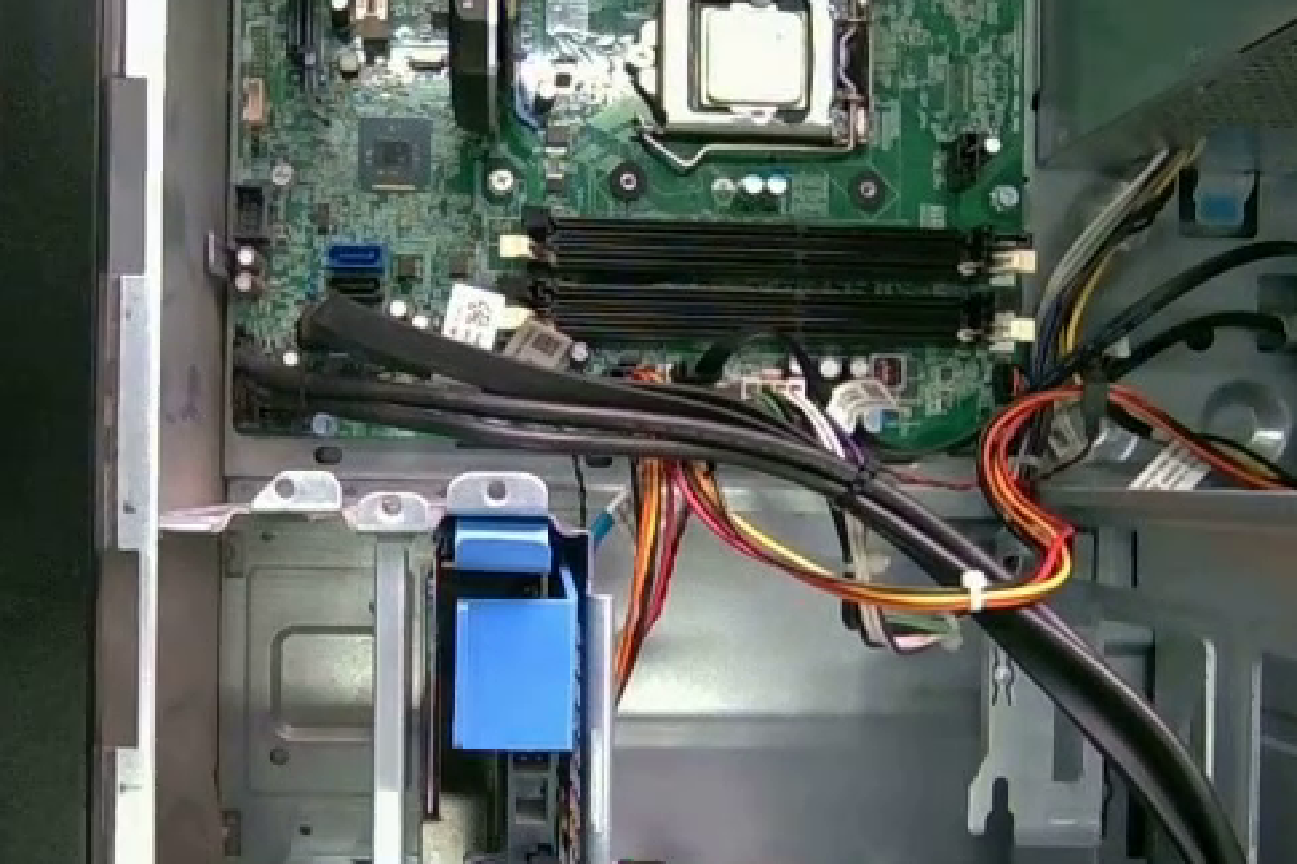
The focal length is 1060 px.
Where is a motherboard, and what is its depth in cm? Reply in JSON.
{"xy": [597, 97], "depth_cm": 32.2}
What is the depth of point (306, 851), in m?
0.333
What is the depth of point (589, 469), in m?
0.292
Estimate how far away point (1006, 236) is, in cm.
32.0
